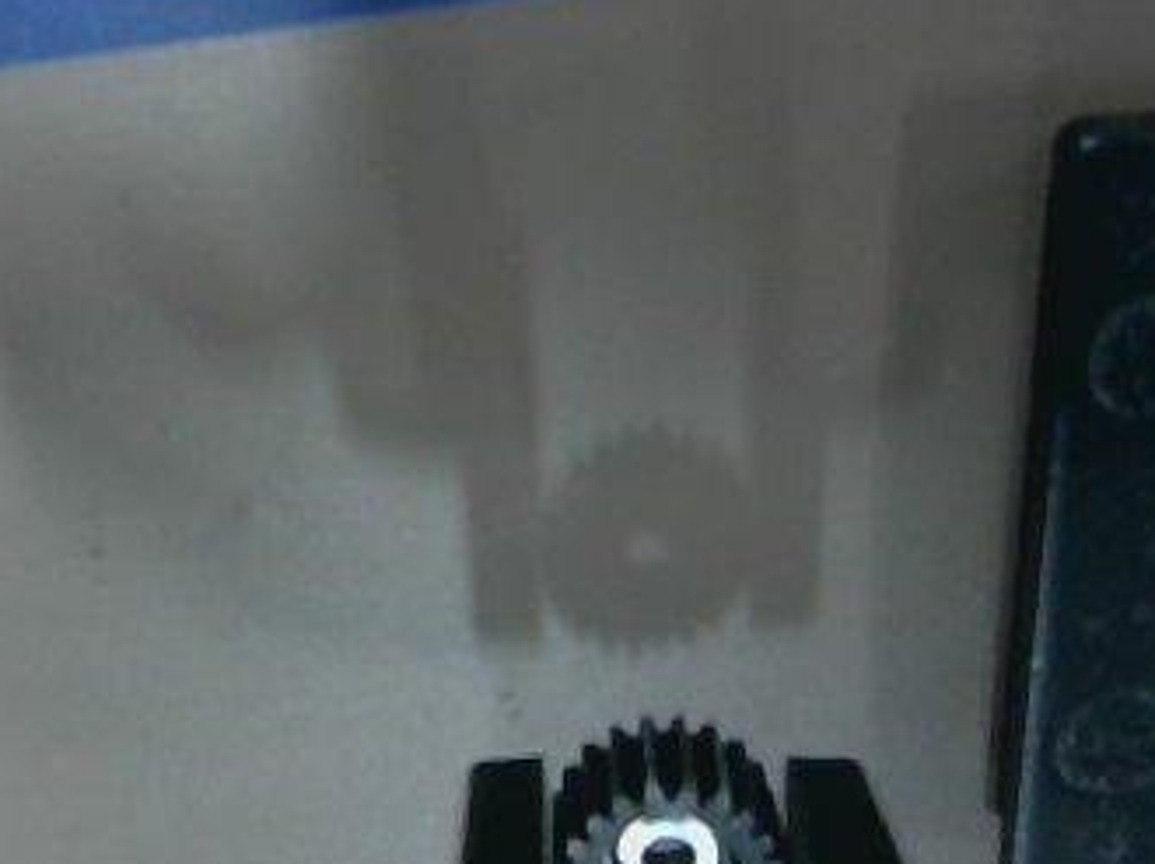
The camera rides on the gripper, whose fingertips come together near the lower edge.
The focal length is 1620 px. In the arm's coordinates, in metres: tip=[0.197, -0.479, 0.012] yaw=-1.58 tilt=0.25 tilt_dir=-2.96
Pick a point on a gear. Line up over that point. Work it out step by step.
Gear: at (663, 816)
Going straight down, the gripper lands at: (663, 860)
Offset right in the image: about -0.001 m
Offset up in the image: about 0.008 m
Image right, in the arm's axes = (cos(yaw), sin(yaw)) = (cos(-1.58), sin(-1.58)) = (-0.009, -1.000)
Image up, in the arm's axes = (-sin(yaw), cos(yaw)) = (1.000, -0.009)
Move = offset right * image right + offset up * image up = -0.001 * (-0.009, -1.000) + 0.008 * (1.000, -0.009) = (0.008, 0.001) m
Goal = tip + move = (0.197, -0.479) + (0.008, 0.001) = (0.205, -0.478) m
Length of the move = sqrt(0.008^2 + 0.001^2) = 0.008 m
Lined up already (within 0.02 m)? 0.008 < 0.02, so yes
